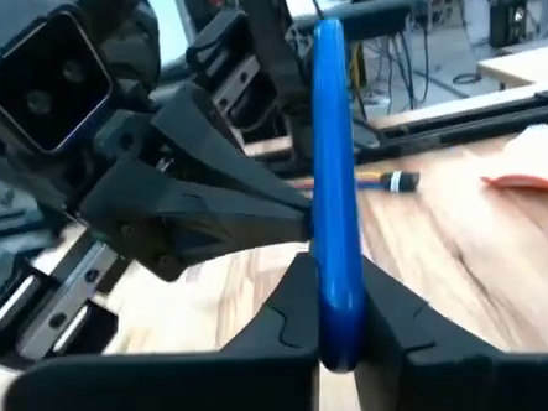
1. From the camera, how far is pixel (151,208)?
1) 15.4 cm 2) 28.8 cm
1) 15.4 cm
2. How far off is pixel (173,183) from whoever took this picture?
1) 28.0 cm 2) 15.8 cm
2) 15.8 cm
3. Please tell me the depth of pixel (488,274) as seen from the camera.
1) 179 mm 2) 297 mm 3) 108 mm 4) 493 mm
2) 297 mm
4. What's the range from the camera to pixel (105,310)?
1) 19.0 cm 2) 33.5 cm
1) 19.0 cm
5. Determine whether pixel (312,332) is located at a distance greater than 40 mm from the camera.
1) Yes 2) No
1) Yes
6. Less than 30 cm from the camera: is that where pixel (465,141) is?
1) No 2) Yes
1) No
